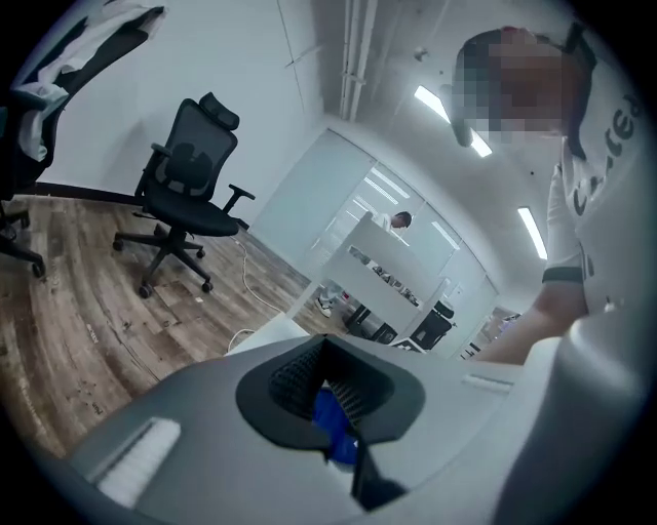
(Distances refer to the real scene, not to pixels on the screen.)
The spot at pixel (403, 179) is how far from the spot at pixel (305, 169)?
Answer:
1.76 m
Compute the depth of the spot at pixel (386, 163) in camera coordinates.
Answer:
2.39 m
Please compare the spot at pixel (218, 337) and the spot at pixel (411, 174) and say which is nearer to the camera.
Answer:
The spot at pixel (218, 337)
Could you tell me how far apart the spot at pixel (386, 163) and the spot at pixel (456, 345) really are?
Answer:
4.21 m
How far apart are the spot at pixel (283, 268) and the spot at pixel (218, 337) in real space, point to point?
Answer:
1.64 m
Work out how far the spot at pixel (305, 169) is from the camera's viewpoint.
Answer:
2.45 m
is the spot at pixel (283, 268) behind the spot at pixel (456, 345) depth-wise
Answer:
No
